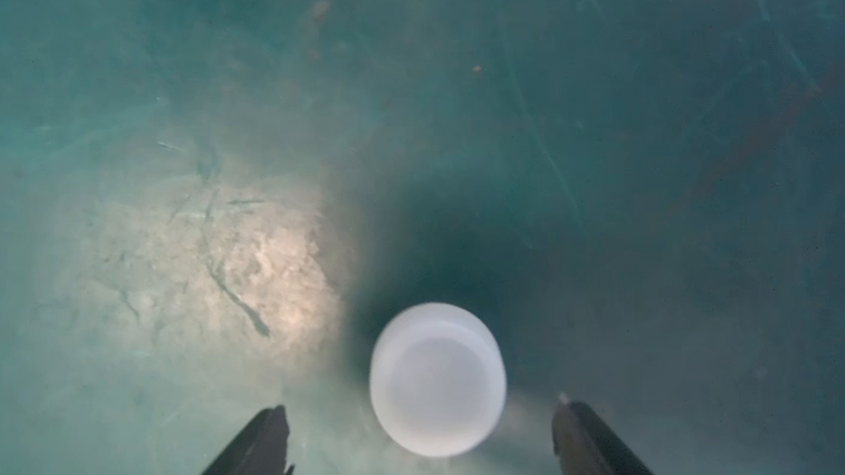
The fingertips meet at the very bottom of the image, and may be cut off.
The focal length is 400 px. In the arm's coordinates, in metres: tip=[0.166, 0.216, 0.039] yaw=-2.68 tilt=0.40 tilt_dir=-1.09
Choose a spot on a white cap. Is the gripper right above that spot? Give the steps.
White cap: pixel (435, 365)
Going straight down, the gripper lands at: (417, 389)
Gap right in the image ≈ 0.004 m
Gap up in the image ≈ 0.007 m
Image right, in the arm's axes = (cos(yaw), sin(yaw)) = (cos(-2.68), sin(-2.68)) = (-0.895, -0.445)
Image up, in the arm's axes = (-sin(yaw), cos(yaw)) = (0.445, -0.895)
Move = gap right × image right + gap up × image up = 0.004 × (-0.895, -0.445) + 0.007 × (0.445, -0.895) = (0.000, -0.008) m
Goal = tip + move = (0.166, 0.216) + (0.000, -0.008) = (0.166, 0.208) m
Distance to move = √(0.000² + (-0.008)²) = 0.008 m
Lined up (within 0.02 m)? 0.008 < 0.02, so yes
